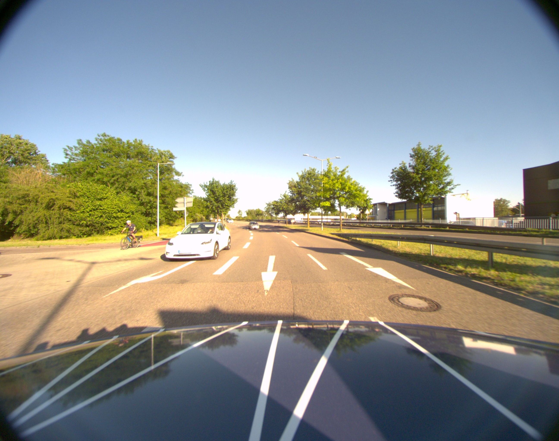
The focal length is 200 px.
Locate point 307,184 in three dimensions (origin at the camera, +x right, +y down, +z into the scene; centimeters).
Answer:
(401, -567, 2893)

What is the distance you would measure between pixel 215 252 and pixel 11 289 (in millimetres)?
5322

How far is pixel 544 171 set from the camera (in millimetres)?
20747

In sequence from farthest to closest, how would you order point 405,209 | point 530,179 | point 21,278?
point 405,209, point 530,179, point 21,278

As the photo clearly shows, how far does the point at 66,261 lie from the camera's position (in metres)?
8.76

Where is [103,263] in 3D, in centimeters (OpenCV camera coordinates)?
(-741, 171, 820)

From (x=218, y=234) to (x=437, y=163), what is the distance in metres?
25.3

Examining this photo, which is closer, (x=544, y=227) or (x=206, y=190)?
(x=544, y=227)

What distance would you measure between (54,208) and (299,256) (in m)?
22.7

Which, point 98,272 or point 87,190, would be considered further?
point 87,190

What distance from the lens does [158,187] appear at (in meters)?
27.6

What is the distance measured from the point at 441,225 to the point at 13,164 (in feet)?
288

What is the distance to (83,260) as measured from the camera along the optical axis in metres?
8.97

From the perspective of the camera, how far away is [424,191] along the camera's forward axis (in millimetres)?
21999

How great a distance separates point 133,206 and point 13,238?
31.1 feet

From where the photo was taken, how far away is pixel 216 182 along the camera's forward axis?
29562mm

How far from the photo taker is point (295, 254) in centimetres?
971

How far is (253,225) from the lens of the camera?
36521mm

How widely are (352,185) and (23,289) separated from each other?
2117 centimetres

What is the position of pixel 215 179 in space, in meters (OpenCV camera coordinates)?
(-9.66, -6.50, 29.15)

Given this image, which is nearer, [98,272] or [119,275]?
[119,275]

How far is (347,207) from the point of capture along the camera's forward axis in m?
19.3

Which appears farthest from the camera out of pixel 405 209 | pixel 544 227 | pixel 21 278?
pixel 405 209
